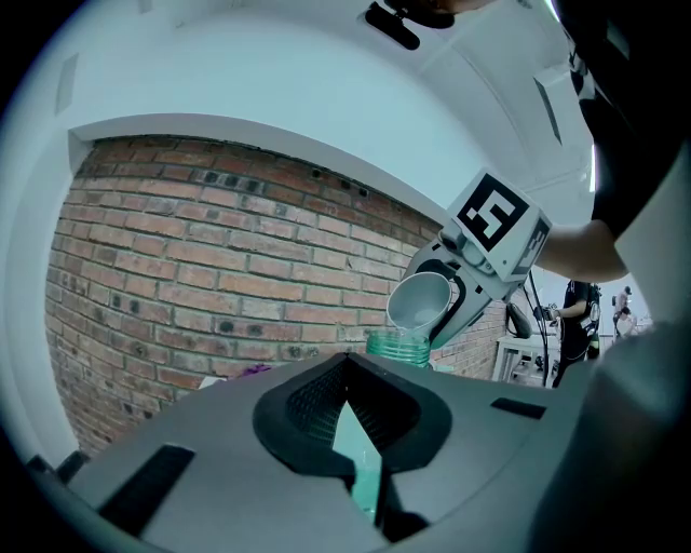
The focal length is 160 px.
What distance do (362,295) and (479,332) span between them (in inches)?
42.72

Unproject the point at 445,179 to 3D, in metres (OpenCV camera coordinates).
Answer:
(0.477, -0.452, 0.636)

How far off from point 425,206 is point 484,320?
3.455 feet

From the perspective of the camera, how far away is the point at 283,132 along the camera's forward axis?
13.17 inches

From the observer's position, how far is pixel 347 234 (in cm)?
54.5

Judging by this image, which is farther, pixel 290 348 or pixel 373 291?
pixel 373 291

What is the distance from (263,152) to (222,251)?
35.3 centimetres

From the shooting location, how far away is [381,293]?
58.7cm

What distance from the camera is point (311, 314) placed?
18.45 inches

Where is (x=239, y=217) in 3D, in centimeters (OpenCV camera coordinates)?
(-29.6, -16.3, 40.1)

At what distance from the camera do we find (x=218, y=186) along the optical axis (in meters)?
0.376

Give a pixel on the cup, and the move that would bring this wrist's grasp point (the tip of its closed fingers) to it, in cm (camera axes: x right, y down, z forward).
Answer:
[420,301], offset (9.2, -1.9, 9.1)

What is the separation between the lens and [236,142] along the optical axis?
0.353 meters

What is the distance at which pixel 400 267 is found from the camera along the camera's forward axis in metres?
0.638

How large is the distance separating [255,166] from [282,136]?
14.0cm

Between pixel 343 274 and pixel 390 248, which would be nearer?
pixel 343 274

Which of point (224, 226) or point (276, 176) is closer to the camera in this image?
point (224, 226)

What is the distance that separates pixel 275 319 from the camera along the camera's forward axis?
42.4 centimetres
